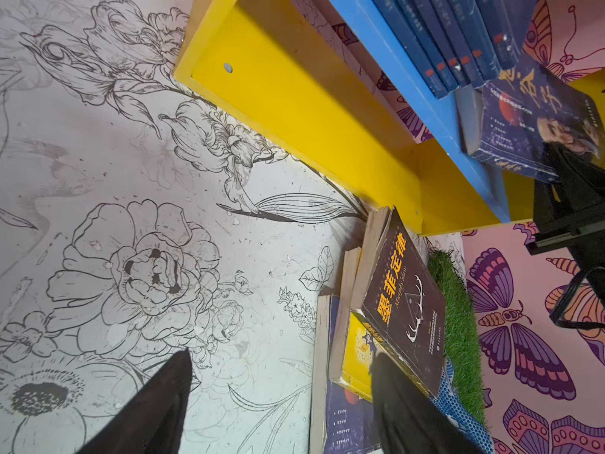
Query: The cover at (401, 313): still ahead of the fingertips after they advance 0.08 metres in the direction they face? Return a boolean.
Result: True
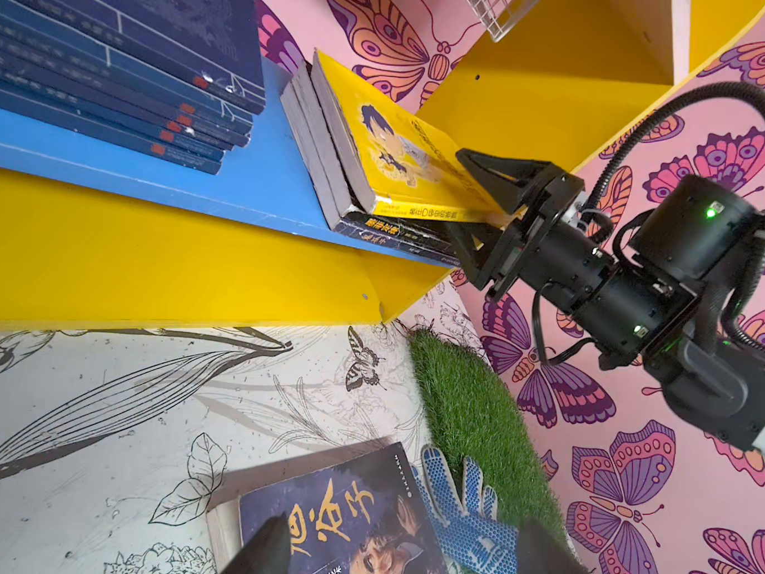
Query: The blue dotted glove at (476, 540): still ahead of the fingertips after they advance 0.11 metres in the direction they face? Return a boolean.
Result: True
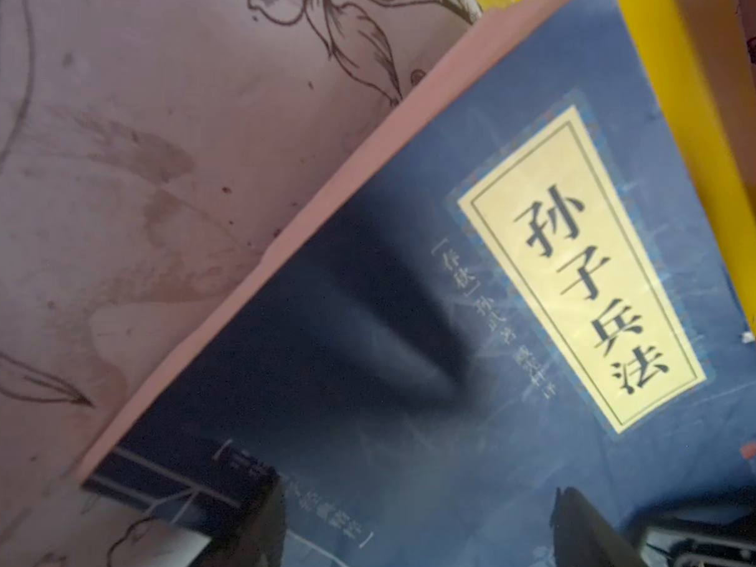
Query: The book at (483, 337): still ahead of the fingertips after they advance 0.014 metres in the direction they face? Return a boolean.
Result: True
